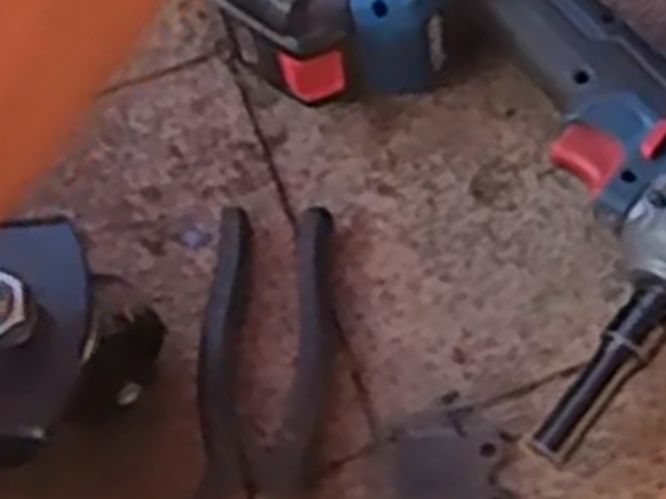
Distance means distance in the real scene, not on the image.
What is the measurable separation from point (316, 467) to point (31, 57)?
13.90 inches

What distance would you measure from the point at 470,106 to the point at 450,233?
61mm

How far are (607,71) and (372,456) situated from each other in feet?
0.585

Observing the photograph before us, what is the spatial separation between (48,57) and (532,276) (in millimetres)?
374

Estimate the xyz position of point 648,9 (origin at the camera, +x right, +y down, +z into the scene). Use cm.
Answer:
(14.1, -10.7, 59.1)

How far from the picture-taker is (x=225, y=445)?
0.525 metres

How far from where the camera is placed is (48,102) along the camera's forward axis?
197 mm

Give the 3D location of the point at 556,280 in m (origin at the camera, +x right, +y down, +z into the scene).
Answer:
(0.092, 0.013, 0.545)

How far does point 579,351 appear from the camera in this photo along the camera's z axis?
529 mm

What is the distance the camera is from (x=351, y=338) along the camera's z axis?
1.783 feet

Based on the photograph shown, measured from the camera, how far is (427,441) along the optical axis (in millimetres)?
518

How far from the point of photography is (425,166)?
0.573 metres

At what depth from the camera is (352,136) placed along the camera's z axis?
1.907 ft

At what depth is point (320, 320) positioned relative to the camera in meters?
0.542

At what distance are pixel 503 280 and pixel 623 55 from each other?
103 millimetres

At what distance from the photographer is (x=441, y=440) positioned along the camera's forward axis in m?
0.516

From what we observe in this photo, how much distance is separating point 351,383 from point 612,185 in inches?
5.14

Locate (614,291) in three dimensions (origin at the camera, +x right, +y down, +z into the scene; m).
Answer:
(0.115, 0.017, 0.539)
